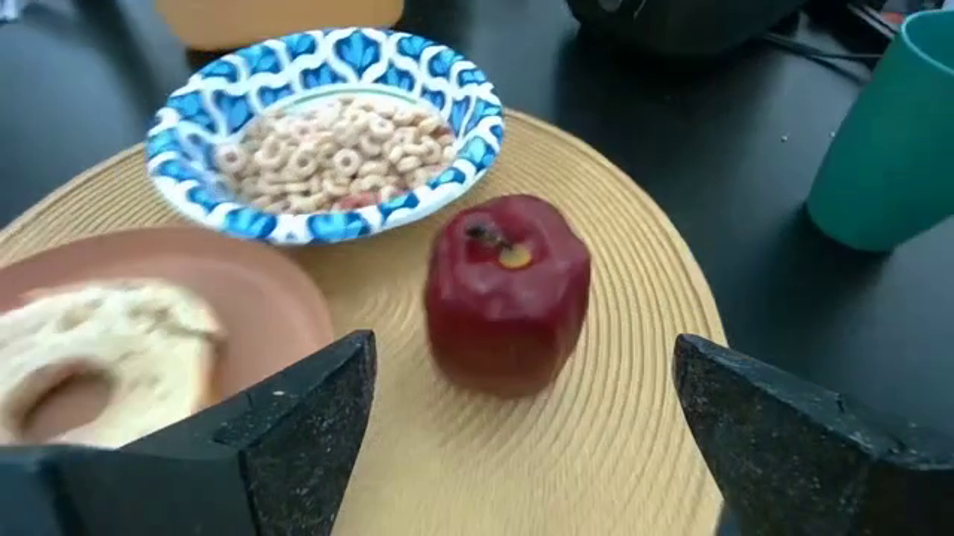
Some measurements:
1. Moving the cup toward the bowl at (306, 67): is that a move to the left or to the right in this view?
left
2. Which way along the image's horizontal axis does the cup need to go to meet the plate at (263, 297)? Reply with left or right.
left
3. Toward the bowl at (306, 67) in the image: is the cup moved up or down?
up
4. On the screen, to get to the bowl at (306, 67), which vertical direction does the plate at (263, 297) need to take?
up
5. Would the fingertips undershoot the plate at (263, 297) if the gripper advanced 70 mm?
yep
